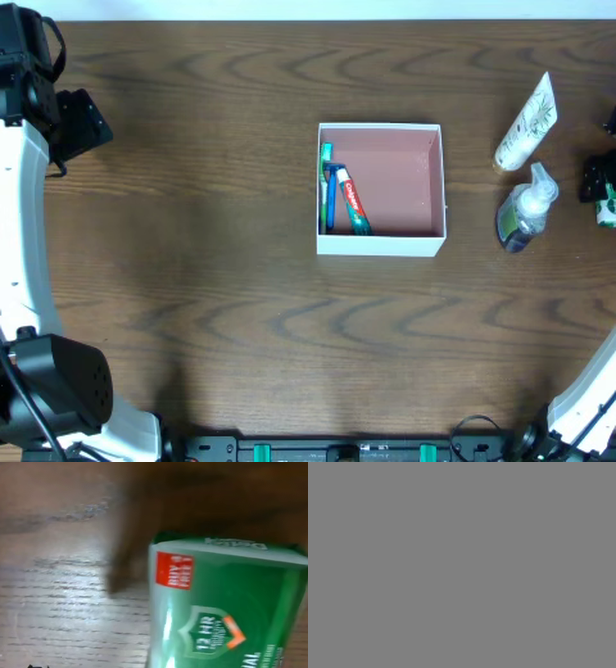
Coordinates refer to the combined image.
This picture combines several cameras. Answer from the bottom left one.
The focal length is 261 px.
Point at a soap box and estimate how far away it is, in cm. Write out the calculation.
Location: (225, 636)
Edges: (151, 624), (286, 644)
Apparent size = sqrt((286 - 151)^2 + (644 - 624)^2) = 136 px
True size ≈ 4.9 cm
Depth = focal length * true size / apparent size = 261 * 4.9 / 136 = 9.4 cm
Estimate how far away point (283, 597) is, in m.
0.085
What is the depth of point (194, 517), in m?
0.102
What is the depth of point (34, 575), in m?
0.119
